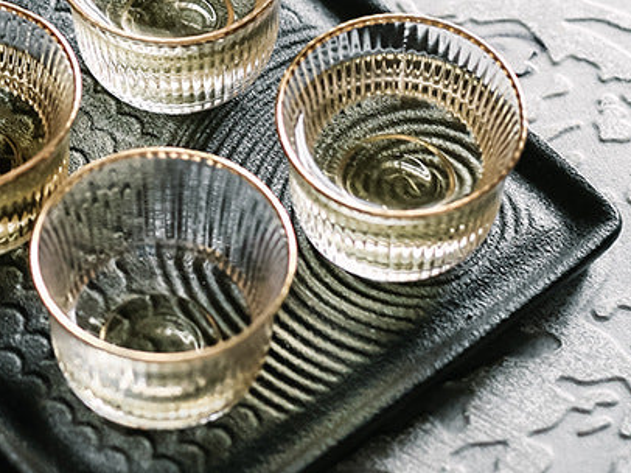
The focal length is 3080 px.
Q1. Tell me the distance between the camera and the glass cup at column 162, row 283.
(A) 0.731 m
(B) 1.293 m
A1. (A) 0.731 m

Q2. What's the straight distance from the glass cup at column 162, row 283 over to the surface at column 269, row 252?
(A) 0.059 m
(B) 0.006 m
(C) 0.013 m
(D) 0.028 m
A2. (D) 0.028 m

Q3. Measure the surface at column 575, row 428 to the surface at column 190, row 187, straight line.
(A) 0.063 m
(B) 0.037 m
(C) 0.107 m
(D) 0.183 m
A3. (C) 0.107 m

